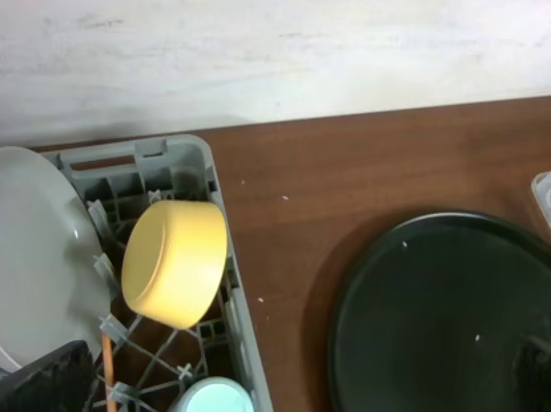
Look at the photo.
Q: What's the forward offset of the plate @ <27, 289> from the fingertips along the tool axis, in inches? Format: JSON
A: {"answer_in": 8}
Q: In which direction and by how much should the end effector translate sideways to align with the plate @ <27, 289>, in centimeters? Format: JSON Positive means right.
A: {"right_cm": -22}
